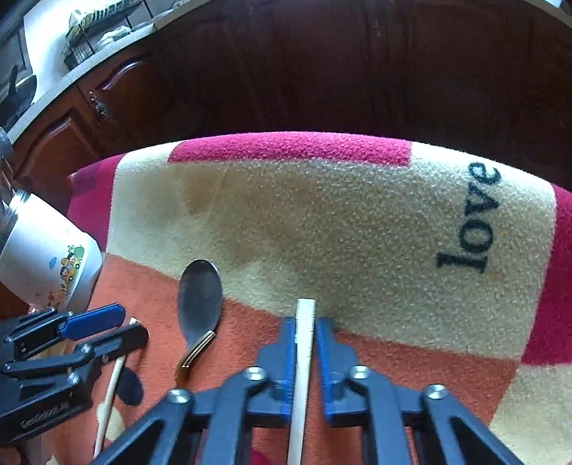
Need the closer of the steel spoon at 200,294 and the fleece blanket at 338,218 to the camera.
fleece blanket
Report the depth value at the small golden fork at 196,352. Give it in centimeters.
12.6
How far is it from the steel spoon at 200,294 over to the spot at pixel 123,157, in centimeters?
18.0
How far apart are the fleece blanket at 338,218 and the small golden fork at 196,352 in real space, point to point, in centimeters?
11.0
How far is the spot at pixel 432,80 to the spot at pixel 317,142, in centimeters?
68.5
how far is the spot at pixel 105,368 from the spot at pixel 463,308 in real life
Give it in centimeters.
24.7
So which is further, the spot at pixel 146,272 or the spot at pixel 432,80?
spot at pixel 432,80
